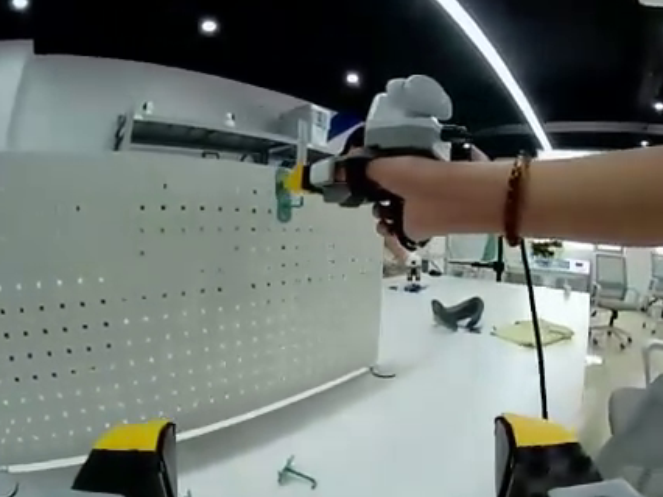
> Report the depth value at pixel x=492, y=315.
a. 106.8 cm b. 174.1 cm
a.
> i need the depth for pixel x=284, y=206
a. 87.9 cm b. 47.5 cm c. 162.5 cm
b.
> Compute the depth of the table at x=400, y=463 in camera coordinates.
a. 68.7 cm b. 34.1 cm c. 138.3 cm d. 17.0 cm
b.
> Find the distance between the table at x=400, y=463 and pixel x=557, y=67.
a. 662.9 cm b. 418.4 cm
b.
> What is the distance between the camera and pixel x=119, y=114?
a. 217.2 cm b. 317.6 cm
a.
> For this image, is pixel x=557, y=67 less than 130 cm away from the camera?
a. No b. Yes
a.
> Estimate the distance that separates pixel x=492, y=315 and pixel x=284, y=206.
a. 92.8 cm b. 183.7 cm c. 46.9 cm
a.
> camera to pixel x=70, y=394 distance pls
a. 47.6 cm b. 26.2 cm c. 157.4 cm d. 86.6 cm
b.
